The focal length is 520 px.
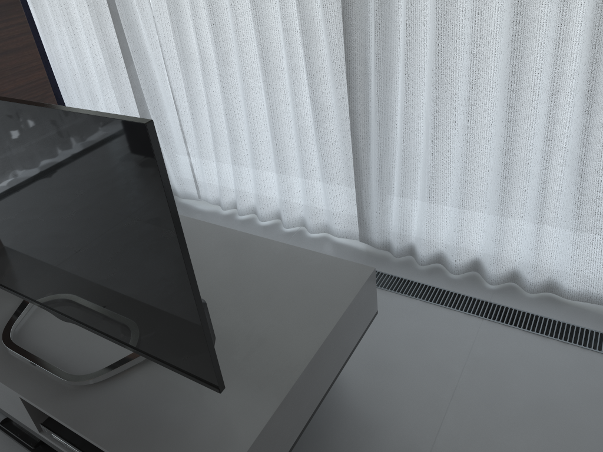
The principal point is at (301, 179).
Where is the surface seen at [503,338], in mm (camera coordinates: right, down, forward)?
(792, 623, 2035)

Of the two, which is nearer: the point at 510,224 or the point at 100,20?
the point at 510,224

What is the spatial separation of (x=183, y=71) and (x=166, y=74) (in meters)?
0.19

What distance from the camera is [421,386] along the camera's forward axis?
1.89m

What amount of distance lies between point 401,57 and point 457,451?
1.41 m

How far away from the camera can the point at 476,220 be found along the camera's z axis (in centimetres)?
223

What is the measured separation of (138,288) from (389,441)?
40.8 inches

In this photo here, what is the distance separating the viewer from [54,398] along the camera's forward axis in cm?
139

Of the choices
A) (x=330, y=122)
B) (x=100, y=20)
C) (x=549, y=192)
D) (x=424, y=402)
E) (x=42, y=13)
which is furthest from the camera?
(x=42, y=13)

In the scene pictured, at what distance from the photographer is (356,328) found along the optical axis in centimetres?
166

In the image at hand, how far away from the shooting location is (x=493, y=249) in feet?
7.20

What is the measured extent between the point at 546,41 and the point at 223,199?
1.90 m

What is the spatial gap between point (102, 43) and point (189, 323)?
2229 mm

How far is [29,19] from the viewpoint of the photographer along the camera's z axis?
3.07 m

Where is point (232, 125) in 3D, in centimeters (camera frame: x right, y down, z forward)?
(-36, -28, 270)

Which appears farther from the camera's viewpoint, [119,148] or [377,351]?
[377,351]

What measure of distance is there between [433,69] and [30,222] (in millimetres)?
1443

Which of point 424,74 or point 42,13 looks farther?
point 42,13

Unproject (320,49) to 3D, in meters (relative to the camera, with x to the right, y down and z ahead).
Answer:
(0.08, -0.57, 2.26)

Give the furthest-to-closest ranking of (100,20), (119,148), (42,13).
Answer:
1. (42,13)
2. (100,20)
3. (119,148)

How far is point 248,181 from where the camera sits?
2.90 meters

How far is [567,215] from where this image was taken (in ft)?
6.50

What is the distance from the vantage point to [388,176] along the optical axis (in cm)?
234
